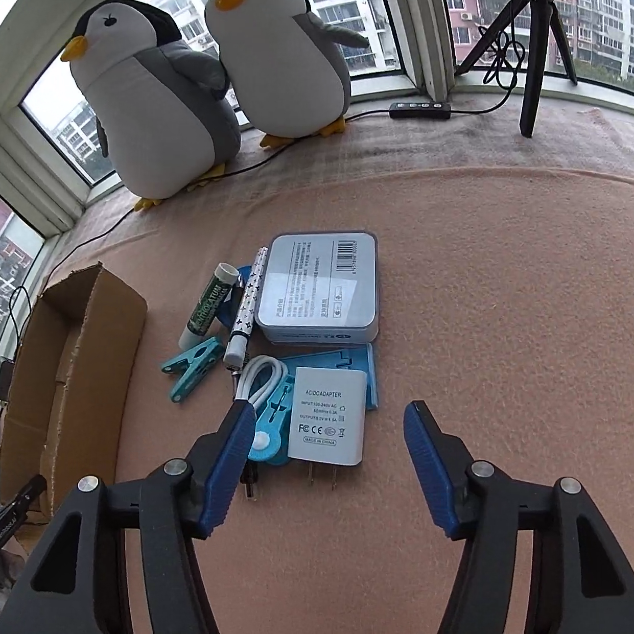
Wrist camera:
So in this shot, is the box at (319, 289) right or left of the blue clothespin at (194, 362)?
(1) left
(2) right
(2)
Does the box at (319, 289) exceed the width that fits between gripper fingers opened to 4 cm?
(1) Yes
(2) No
(1)
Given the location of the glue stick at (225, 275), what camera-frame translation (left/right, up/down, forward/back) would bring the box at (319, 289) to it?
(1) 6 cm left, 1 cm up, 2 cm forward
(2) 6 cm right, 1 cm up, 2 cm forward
(1)
